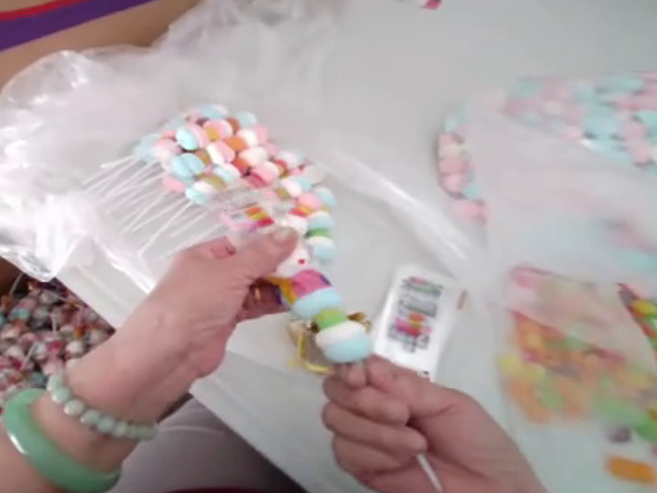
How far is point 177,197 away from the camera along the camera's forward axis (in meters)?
0.469

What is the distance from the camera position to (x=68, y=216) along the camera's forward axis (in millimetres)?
393

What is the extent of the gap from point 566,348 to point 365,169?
24.7cm

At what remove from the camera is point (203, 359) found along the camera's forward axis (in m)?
0.284

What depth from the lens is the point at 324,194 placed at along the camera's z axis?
1.703ft

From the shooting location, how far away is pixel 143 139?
503 mm

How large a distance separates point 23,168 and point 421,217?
1.177 ft

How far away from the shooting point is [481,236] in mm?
491

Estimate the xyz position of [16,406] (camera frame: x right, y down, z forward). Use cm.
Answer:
(-15.6, 10.6, 25.8)

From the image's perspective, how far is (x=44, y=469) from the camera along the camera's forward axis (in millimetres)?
244

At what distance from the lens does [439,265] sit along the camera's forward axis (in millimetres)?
509

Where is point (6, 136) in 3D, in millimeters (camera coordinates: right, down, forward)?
(-289, -128, 407)

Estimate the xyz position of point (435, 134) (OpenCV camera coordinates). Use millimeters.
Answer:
(122, -176, 615)

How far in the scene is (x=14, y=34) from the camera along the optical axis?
400mm
